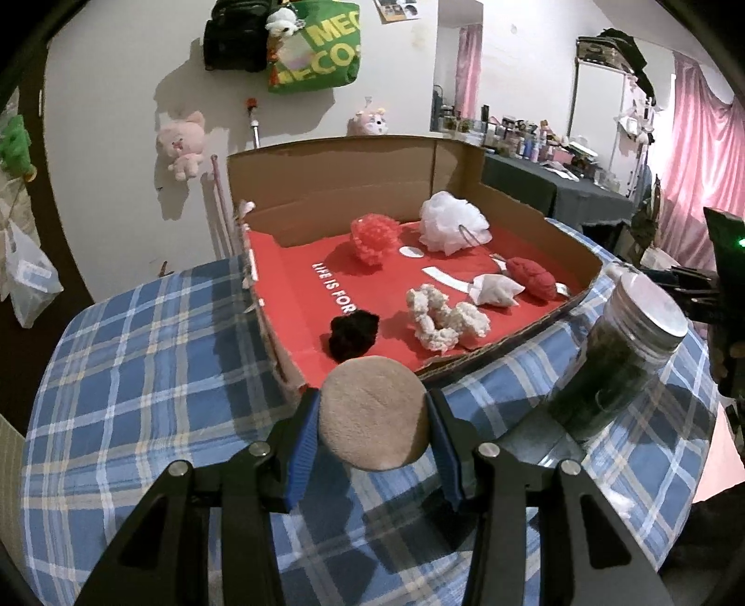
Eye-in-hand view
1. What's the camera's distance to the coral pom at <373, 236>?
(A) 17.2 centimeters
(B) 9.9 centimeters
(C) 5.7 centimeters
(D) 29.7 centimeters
(D) 29.7 centimeters
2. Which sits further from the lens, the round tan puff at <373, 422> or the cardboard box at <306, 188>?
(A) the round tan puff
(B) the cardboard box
(B) the cardboard box
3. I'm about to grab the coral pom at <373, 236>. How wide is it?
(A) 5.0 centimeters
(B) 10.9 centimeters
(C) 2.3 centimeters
(A) 5.0 centimeters
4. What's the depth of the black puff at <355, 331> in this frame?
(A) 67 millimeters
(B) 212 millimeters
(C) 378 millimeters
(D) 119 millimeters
(B) 212 millimeters
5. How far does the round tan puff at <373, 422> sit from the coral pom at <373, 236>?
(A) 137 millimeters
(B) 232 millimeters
(B) 232 millimeters
